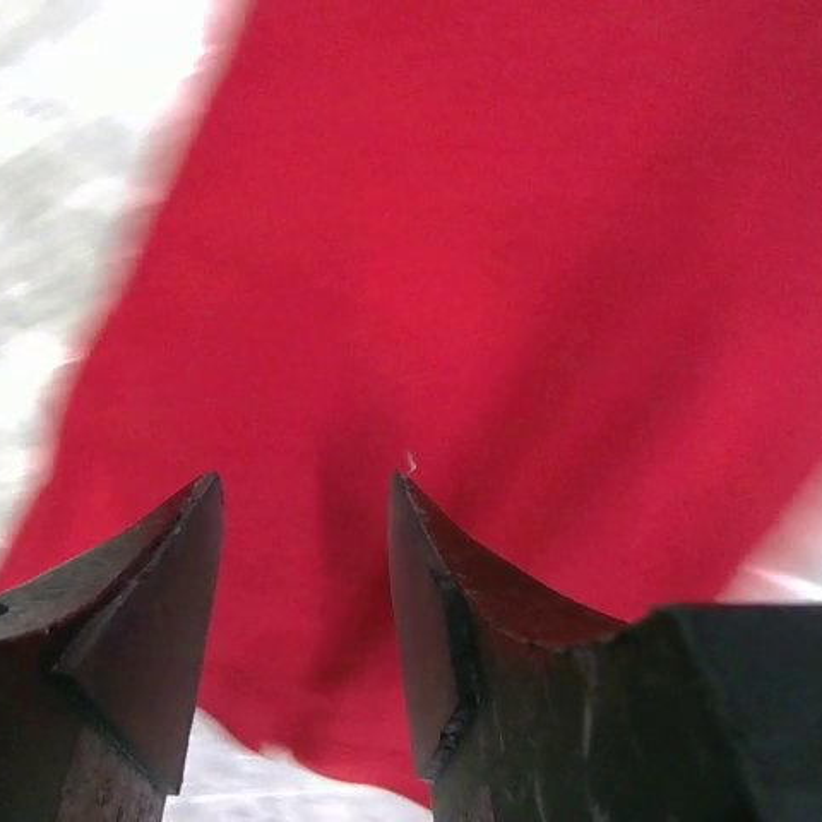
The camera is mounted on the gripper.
(1) State the lateral offset of the red cloth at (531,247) with respect to the gripper tips. (in mm) Roughly is fine.
Solution: right 63 mm
(2) how far is the red cloth in front of gripper along the direction its pointing
(in mm) Roughly is fine.
Solution: about 78 mm
